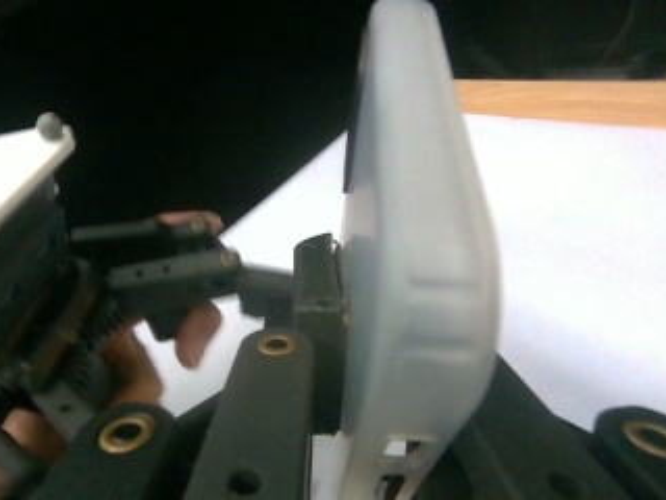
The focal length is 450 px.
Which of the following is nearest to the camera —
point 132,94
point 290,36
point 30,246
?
point 30,246

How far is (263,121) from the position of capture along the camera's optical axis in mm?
1066

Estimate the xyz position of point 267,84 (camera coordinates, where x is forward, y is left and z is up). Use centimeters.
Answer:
(105.0, 15.5, 38.8)

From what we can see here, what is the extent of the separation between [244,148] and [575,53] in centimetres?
103.5

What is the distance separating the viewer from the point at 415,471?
0.065m

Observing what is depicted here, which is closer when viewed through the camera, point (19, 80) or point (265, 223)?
point (265, 223)

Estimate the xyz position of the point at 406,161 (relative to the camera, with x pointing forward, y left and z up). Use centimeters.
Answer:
(6.0, -0.9, 1.2)

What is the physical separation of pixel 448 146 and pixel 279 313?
12.2 cm

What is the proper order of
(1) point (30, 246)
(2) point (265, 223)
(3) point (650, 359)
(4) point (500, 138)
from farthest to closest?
1. (2) point (265, 223)
2. (4) point (500, 138)
3. (3) point (650, 359)
4. (1) point (30, 246)

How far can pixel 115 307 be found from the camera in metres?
0.158

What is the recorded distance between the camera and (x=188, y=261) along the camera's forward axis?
166 millimetres

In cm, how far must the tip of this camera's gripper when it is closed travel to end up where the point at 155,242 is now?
9.2

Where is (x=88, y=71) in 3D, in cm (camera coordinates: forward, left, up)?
(76.4, 43.3, 31.6)

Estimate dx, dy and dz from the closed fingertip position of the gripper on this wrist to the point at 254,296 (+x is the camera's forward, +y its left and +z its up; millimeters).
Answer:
(55, 29, -11)

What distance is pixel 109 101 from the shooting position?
2.629 ft

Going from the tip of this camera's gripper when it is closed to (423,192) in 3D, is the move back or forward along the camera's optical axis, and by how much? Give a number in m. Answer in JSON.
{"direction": "back", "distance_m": 0.057}

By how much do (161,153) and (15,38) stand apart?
12.02 inches

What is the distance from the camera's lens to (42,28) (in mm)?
696

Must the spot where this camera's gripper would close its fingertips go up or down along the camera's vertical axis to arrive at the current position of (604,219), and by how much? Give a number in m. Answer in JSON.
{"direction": "up", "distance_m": 0.027}

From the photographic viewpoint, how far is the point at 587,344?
265 mm

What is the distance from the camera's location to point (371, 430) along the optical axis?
0.061 m

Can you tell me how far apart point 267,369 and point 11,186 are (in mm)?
86

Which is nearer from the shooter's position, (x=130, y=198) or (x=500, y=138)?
(x=500, y=138)

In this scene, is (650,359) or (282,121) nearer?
(650,359)

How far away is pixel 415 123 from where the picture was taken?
0.065 metres

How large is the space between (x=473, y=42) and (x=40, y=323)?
154.8 centimetres

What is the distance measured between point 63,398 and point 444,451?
0.119 meters
